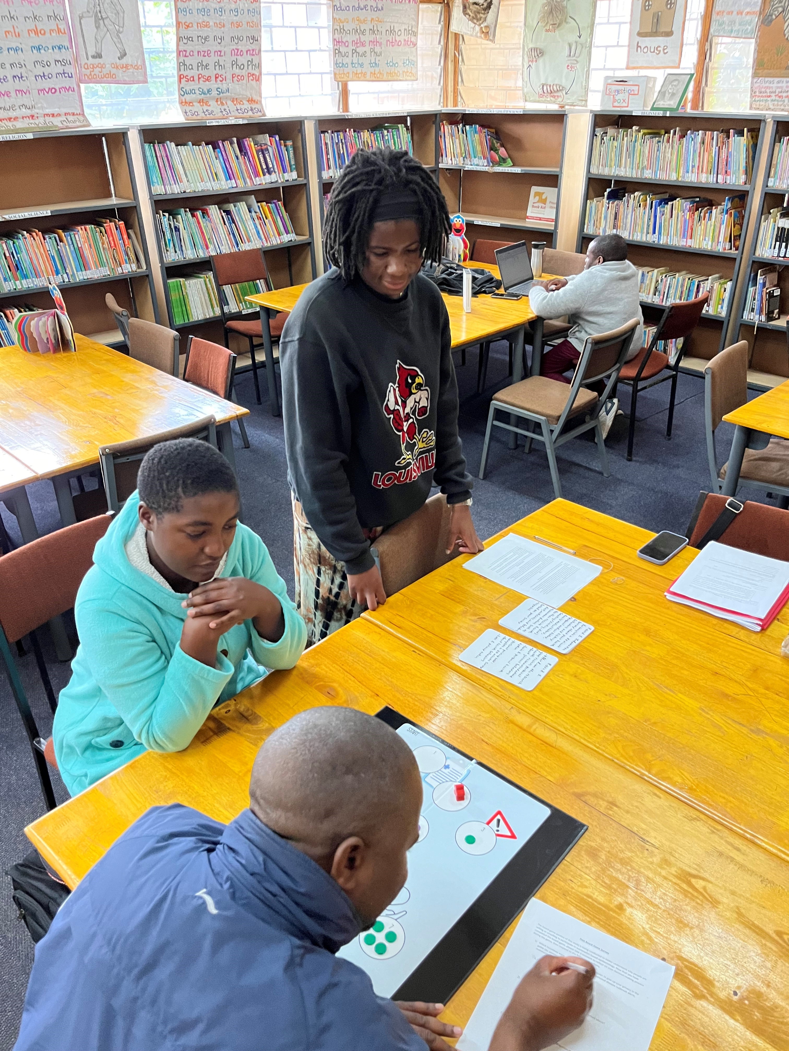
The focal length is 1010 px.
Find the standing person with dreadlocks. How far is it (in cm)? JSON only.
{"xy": [368, 389], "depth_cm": 221.1}
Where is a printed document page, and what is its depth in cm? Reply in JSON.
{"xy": [533, 570], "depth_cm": 238.2}
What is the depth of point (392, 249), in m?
2.110
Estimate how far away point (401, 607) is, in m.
2.258
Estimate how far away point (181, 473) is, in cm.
179.9
